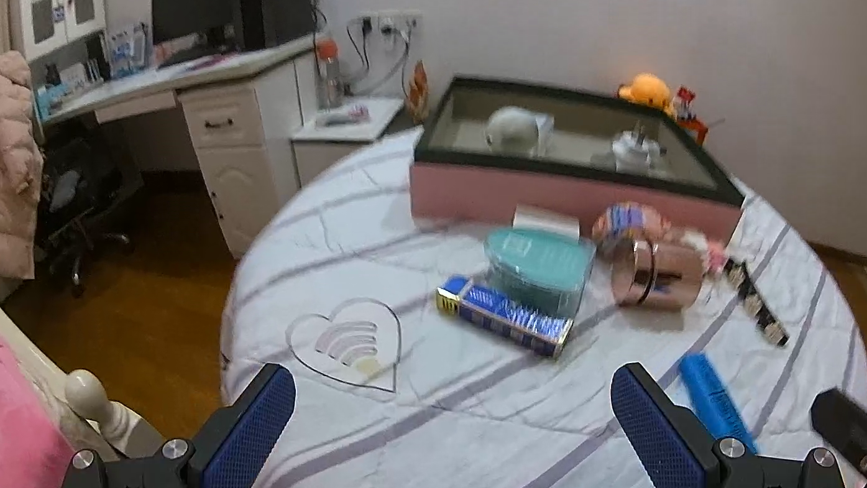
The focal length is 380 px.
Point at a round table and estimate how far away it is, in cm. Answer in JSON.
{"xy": [458, 468], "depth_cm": 15.1}
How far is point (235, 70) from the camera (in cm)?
84.5
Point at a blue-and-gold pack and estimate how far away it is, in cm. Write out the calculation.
Pixel: (504, 318)
Edges: (437, 288), (566, 342)
Span in pixels = √((566 - 437)² + (342 - 288)²) = 140 px
Actual span ≈ 8.0 cm
Depth = focal length · actual span / span in pixels = 380 · 8.0 / 140 = 21.7 cm
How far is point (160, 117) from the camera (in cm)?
154.5
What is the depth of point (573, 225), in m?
0.269
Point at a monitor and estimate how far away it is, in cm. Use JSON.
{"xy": [197, 2], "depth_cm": 99.9}
